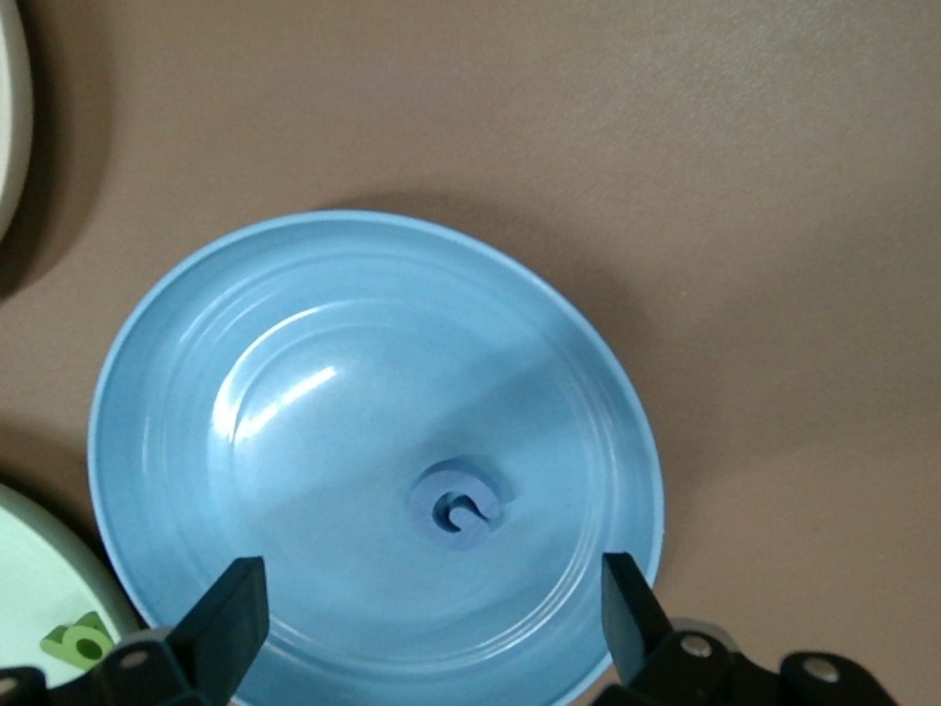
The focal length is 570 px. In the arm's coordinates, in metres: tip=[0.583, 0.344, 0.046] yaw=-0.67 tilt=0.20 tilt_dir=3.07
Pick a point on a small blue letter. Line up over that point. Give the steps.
Small blue letter: at (463, 508)
Going straight down, the gripper lands at: (458, 502)
Offset right in the image ≈ 0.002 m
Offset up in the image ≈ -0.002 m
Image right, in the arm's axes = (cos(yaw), sin(yaw)) = (cos(-0.67), sin(-0.67)) = (0.784, -0.621)
Image up, in the arm's axes = (-sin(yaw), cos(yaw)) = (0.621, 0.784)
Move = offset right × image right + offset up × image up = 0.002 × (0.784, -0.621) + (-0.002) × (0.621, 0.784) = (0.000, -0.003) m
New position = tip + move = (0.583, 0.344) + (0.000, -0.003) = (0.583, 0.341) m
Distance to move = √(0.000² + (-0.003)²) = 0.003 m
Lined up before the move (within 0.02 m)? 0.003 < 0.02, so yes
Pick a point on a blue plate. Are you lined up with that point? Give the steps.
Blue plate: at (296, 369)
Going straight down, the gripper lands at: (458, 502)
Offset right in the image ≈ -0.060 m
Offset up in the image ≈ 0.045 m
Image right, in the arm's axes = (cos(yaw), sin(yaw)) = (cos(-0.67), sin(-0.67)) = (0.784, -0.621)
Image up, in the arm's axes = (-sin(yaw), cos(yaw)) = (0.621, 0.784)
Move = offset right × image right + offset up × image up = -0.060 × (0.784, -0.621) + 0.045 × (0.621, 0.784) = (-0.019, 0.073) m
New position = tip + move = (0.583, 0.344) + (-0.019, 0.073) = (0.564, 0.417) m
Distance to move = √((-0.019)² + 0.073²) = 0.075 m
Lined up (within 0.02 m)? 0.075 ≥ 0.02, so no
